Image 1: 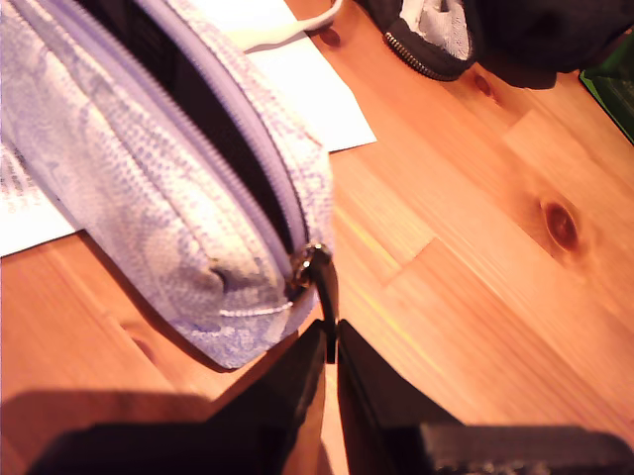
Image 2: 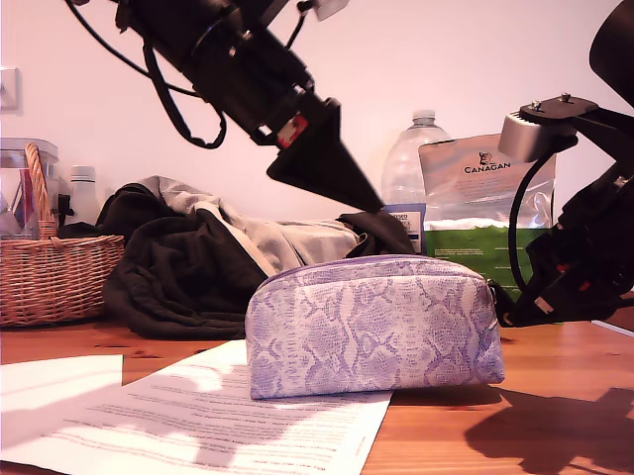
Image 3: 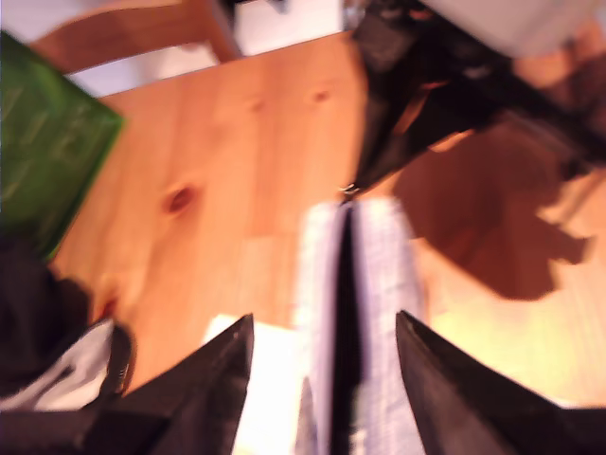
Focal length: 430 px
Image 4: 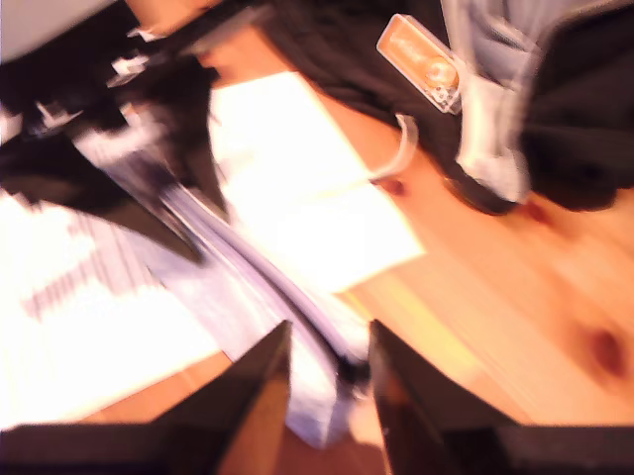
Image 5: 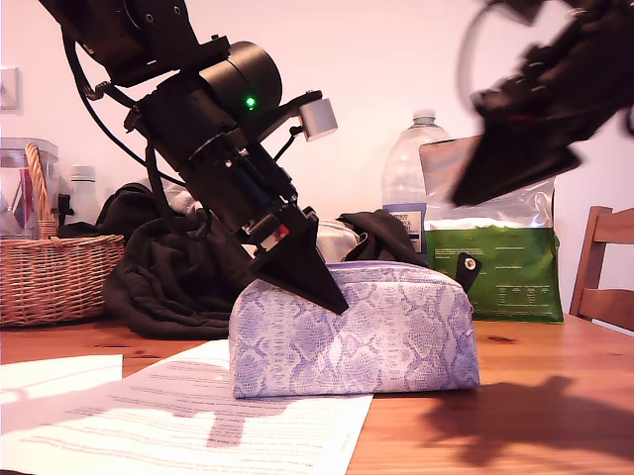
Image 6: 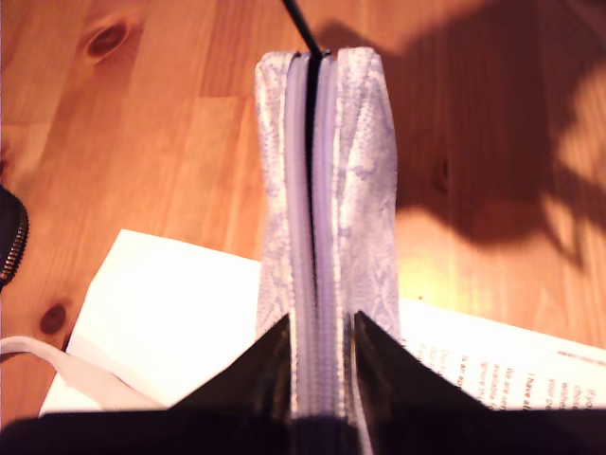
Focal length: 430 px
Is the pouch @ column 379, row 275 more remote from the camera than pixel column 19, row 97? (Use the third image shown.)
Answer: no
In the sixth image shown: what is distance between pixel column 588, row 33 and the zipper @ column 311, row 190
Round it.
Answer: 0.19 metres
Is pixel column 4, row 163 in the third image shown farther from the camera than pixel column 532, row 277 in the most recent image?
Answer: yes
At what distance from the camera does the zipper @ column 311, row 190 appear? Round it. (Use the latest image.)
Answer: 0.13 metres
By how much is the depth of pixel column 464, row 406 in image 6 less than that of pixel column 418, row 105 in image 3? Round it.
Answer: 0.15 metres
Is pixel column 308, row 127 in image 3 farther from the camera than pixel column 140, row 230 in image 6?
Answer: yes
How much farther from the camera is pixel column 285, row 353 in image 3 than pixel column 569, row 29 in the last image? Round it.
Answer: 0.06 metres
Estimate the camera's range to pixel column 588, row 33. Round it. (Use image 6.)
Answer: 0.22 metres
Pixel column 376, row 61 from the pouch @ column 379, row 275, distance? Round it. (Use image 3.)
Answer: 0.10 metres
